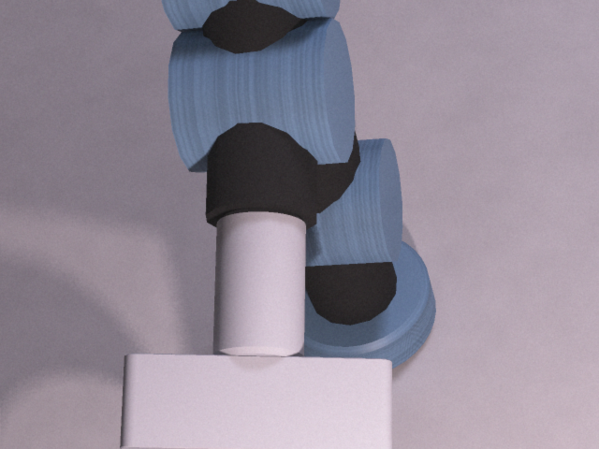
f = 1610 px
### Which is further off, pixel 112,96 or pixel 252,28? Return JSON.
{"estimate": "pixel 112,96"}

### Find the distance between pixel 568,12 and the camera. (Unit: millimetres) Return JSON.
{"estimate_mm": 1250}

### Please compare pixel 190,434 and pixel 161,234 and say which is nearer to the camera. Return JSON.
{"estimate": "pixel 190,434"}

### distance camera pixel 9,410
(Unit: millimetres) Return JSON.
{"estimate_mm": 1129}

